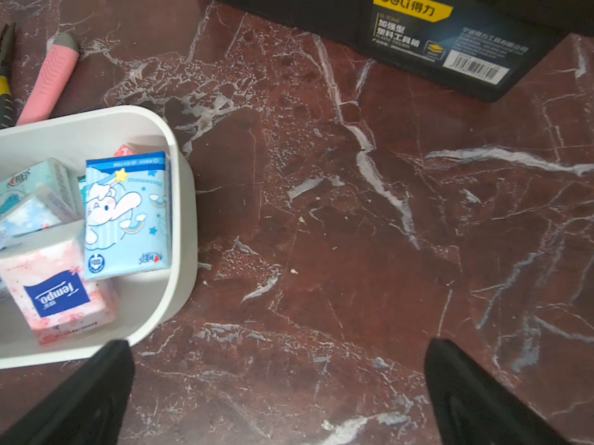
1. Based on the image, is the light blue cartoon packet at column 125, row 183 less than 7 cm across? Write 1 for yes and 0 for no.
1
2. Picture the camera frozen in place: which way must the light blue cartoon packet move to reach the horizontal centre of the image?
Right.
